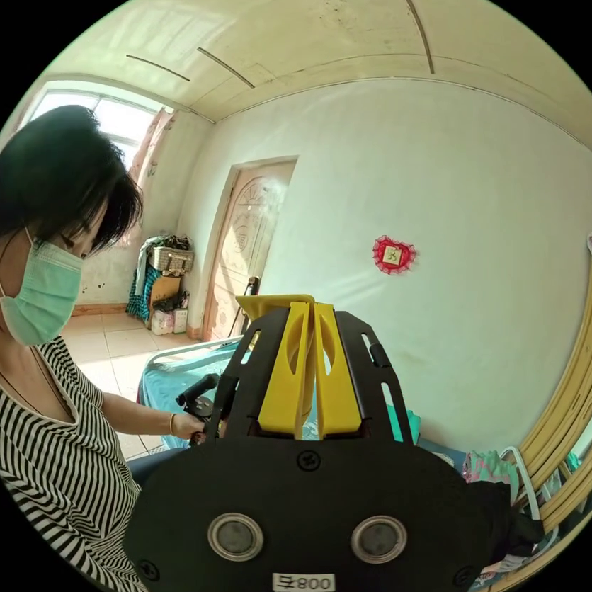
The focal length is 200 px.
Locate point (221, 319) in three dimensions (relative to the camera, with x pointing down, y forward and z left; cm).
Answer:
(27.3, 230.1, 90.2)

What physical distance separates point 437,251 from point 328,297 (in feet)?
2.70

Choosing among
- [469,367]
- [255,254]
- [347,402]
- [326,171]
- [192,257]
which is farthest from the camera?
[192,257]

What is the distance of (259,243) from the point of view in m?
1.95

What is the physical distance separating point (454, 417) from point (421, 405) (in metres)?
0.27

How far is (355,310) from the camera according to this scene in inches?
52.82

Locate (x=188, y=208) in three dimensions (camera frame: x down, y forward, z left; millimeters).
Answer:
(-1390, 2759, 1711)

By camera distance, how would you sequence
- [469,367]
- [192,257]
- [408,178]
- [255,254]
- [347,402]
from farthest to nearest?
1. [192,257]
2. [255,254]
3. [408,178]
4. [469,367]
5. [347,402]

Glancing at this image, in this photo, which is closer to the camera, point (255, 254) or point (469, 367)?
point (469, 367)

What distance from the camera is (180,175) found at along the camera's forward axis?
8.593 feet

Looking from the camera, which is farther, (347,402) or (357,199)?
(357,199)

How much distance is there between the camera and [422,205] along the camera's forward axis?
1089 millimetres

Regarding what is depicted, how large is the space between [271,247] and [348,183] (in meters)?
0.86

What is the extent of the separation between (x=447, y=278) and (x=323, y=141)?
1.55 metres

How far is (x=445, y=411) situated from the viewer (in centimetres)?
95.2

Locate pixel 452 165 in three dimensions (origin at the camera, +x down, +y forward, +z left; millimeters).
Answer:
(-929, 944, -1050)

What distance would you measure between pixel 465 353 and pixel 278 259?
158.8 cm

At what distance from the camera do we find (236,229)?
218.7 centimetres

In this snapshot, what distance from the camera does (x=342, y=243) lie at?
140.7 cm

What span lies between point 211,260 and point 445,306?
2.50 meters

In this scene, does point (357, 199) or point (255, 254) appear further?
point (255, 254)

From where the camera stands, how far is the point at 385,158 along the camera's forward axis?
121.0 centimetres

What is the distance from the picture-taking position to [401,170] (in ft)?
3.78
